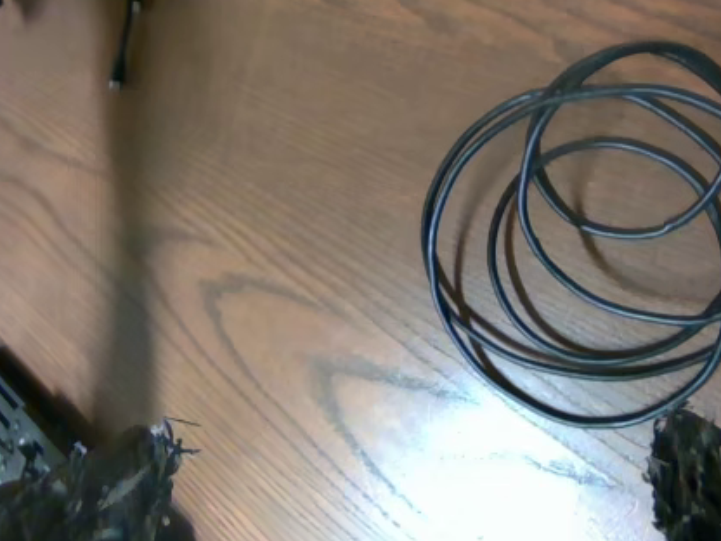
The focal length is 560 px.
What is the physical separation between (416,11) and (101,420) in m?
0.395

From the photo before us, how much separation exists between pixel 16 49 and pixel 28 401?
35.2cm

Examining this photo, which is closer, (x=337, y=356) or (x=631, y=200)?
(x=631, y=200)

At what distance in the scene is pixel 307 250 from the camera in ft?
1.208

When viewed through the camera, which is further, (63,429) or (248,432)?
(63,429)

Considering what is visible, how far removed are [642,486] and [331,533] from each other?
184 millimetres

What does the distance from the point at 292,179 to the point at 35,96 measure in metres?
0.340

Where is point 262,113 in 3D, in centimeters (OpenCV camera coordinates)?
(-6.7, -10.9, 39.6)

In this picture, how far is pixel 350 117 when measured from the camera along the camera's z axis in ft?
1.167

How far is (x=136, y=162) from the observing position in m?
0.469

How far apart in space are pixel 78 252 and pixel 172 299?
0.130m

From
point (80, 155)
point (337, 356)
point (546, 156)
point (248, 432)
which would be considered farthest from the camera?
point (80, 155)

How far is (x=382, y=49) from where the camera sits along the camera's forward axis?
0.347 m

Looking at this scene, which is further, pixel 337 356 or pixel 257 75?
pixel 257 75

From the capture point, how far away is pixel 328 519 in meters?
0.347

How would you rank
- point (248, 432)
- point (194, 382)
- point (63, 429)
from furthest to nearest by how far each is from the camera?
point (63, 429) → point (194, 382) → point (248, 432)

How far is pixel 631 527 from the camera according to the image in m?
0.255

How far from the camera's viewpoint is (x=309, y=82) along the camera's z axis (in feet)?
1.233

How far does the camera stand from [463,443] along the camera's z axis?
11.91 inches

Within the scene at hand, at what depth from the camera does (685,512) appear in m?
0.083

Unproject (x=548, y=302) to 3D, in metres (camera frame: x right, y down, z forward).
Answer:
(0.097, 0.016, 0.282)

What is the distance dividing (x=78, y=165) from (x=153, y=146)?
10.0 cm

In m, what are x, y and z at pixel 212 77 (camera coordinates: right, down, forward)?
(-0.110, -0.145, 0.427)
